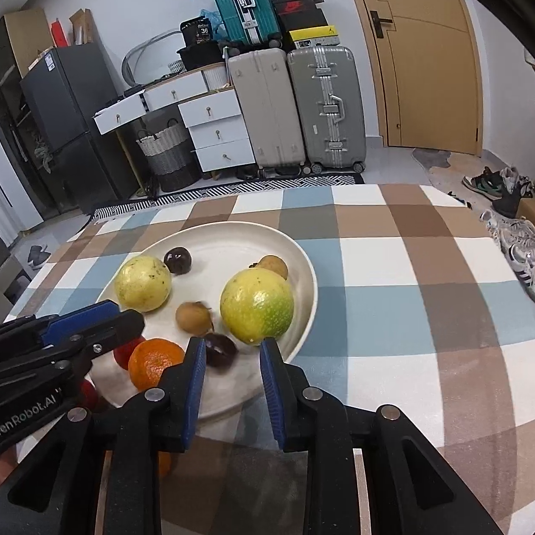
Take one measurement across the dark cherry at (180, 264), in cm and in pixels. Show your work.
Actual size ≈ 2.7 cm
Edge pixels: (170, 250), (187, 272)
Size in the image = √((187 - 170)² + (272 - 250)²) = 28 px
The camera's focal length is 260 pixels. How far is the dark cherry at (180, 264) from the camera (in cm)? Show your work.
Distance from the camera = focal length · actual size / size in the image = 260 · 2.7 / 28 = 25.1 cm
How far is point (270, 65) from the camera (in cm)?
95.8
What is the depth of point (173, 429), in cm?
6.5
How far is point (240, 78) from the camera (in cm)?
104.7
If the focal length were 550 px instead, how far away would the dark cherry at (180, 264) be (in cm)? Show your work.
Distance from the camera = focal length · actual size / size in the image = 550 · 2.7 / 28 = 53.0 cm
